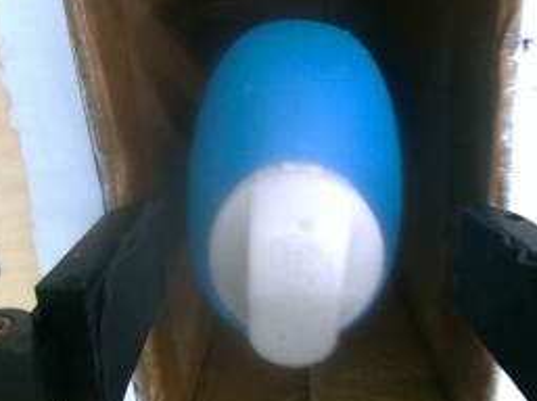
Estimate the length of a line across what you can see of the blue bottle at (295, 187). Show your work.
Real size ~ 6.6 cm
Edge pixels: (295, 21), (295, 364)
Size in the image = 364 - 21 = 343 px
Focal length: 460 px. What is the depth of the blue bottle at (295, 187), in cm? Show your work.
Distance = focal length * real size / size in the image = 460 * 6.6 / 343 = 8.9 cm
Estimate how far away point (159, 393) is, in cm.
13.1
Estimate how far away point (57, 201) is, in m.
0.29
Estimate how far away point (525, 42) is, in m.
0.25
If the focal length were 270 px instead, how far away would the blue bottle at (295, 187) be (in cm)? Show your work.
Distance = focal length * real size / size in the image = 270 * 6.6 / 343 = 5.2 cm
